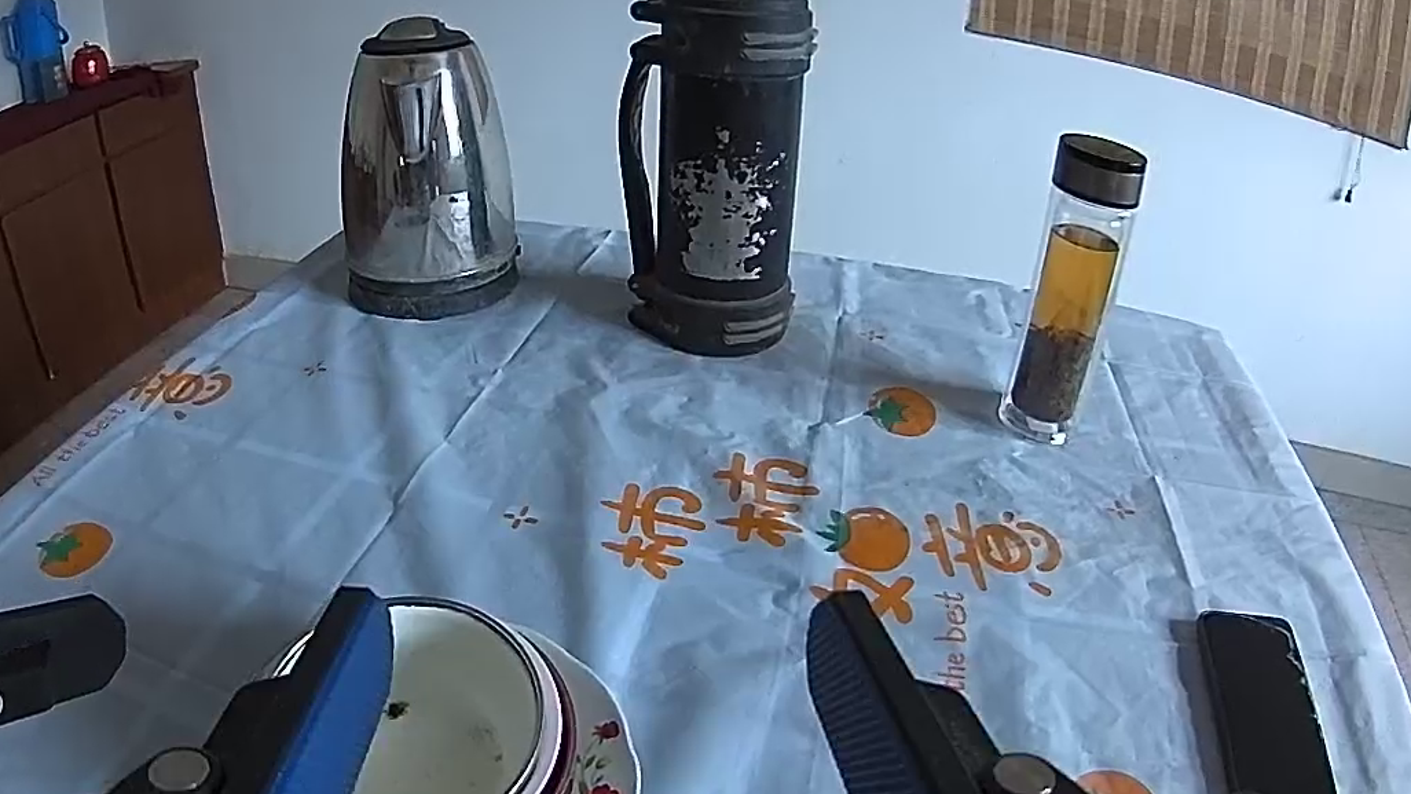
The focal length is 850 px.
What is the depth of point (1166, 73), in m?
1.441
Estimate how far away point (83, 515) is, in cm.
48.6
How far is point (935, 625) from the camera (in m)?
0.415
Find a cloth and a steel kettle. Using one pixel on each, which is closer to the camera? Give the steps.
Cloth: at (658, 508), depth ≈ 50.4 cm
Steel kettle: at (429, 209), depth ≈ 69.2 cm
Compare the depths: 50.4 < 69.2
Closer to the camera: cloth
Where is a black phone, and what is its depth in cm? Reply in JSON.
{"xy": [1254, 670], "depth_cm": 35.0}
